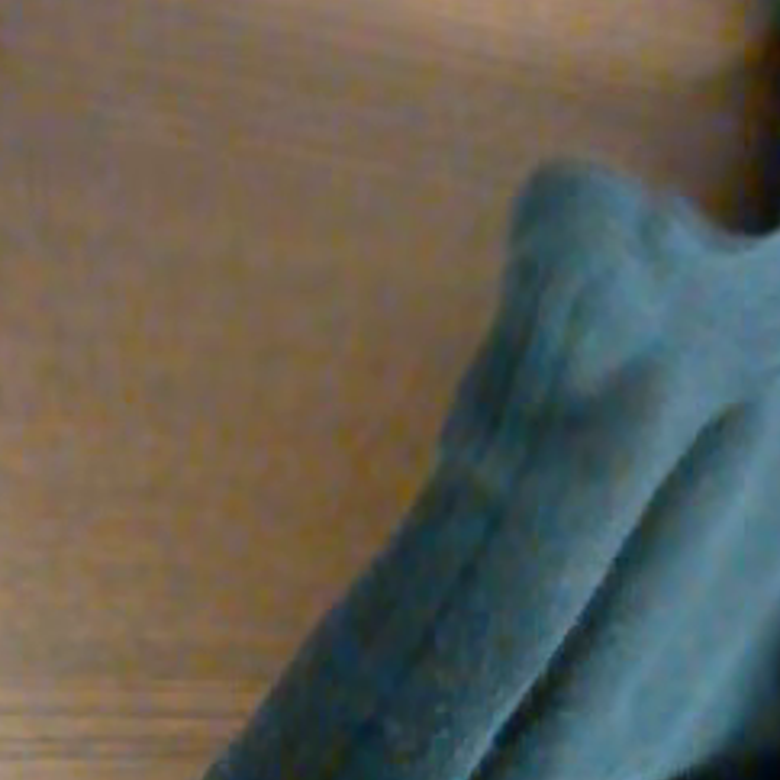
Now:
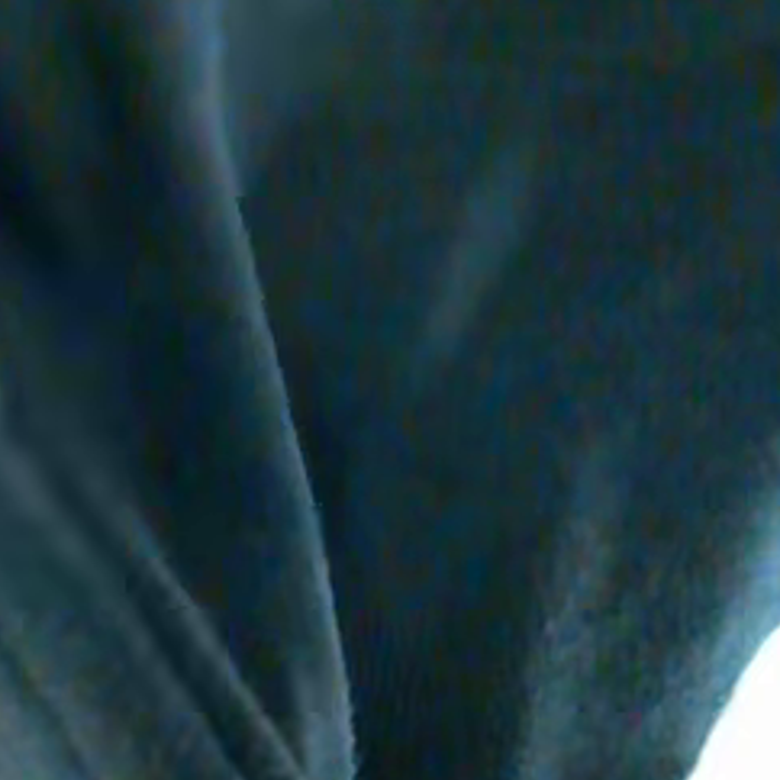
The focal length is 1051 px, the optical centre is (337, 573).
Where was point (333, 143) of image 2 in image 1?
out of view
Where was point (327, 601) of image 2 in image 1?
out of view
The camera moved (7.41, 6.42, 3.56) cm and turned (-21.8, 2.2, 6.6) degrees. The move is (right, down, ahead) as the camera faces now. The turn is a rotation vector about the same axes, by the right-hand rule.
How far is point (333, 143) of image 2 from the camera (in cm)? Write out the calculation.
In image 1: out of view, so can't triangulate
Depth by eye ≈ 26.9 cm
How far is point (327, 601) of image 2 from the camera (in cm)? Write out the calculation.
In image 1: out of view, so can't triangulate
Depth by eye ≈ 26.6 cm
